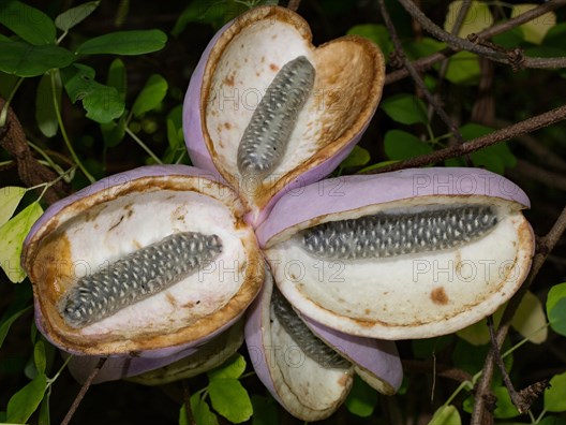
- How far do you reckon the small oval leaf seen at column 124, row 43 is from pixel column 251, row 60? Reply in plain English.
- Straight-line distance, the small oval leaf seen at column 124, row 43 to pixel column 251, row 60: 4.3 cm.
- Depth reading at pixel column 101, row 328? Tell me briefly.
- The depth at pixel column 101, row 328 is 43.4 cm.
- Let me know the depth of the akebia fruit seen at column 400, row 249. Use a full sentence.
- The range from the camera to the akebia fruit seen at column 400, row 249 is 44.8 cm.
